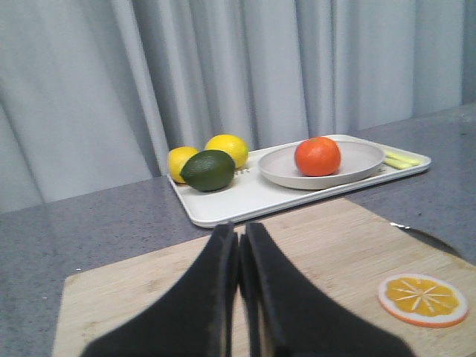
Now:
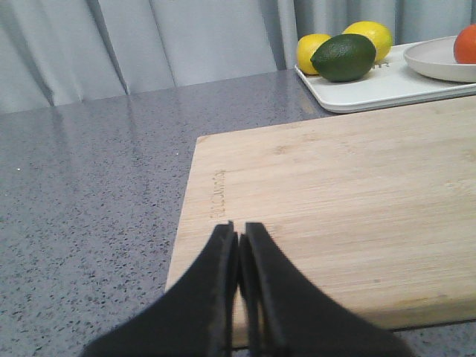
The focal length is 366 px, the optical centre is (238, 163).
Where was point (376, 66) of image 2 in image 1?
[239, 172]
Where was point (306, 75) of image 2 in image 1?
[178, 185]
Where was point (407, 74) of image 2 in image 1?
[263, 181]
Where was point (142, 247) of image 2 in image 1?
out of view
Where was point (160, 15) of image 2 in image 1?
[23, 135]
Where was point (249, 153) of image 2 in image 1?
[121, 294]
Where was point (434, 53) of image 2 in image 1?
[282, 158]
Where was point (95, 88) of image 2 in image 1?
out of view
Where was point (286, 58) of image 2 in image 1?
[160, 165]
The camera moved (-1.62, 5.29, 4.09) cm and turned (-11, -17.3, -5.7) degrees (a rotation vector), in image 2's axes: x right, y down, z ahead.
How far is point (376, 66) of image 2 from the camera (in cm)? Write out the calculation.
Match in image 1: (239, 172)
Lens distortion: small
With the camera's turn undone = (239, 172) rotated by (11, 17.3, 5.7) degrees = (357, 105)
Disparity in y = 105 − 66 = 39 px
Pixels from centre = 105 − 163 = -58 px
Depth = (focal length × move down − pixels from centre × move ahead) ÷ disparity = (366 × 5.29 − (-58) × 4.09) ÷ 39 = (1936.14 − (-237.22)) ÷ 39 = 2173.36 ÷ 39 = 55.7 cm
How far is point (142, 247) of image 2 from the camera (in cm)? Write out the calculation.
Match in image 1: out of view, so can't triangulate
Depth by eye ≈ 24.8 cm
